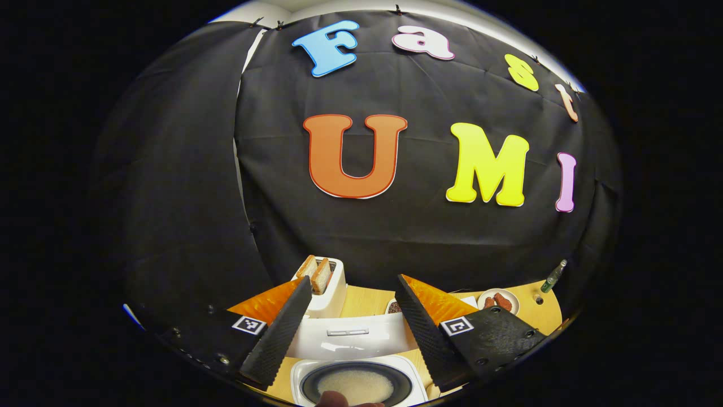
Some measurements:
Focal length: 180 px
How far away from the viewer does the toaster at (325, 285) sit in cm?
37.6

How far from the camera would you say the surface at (321, 276) is in cm?
37.1

Camera distance of the surface at (448, 96) in cm?
41.0

What's the distance to the surface at (431, 125) from the camera position in cm?
45.7

From where this photo was taken, how far away is the surface at (353, 177) in cm?
53.4

I need the actual distance from the surface at (269, 152) to the toaster at (325, 285), not the on-screen one. (in cm)
47.8

Need depth of the surface at (245, 310) from the camera. (in cm)
7.7

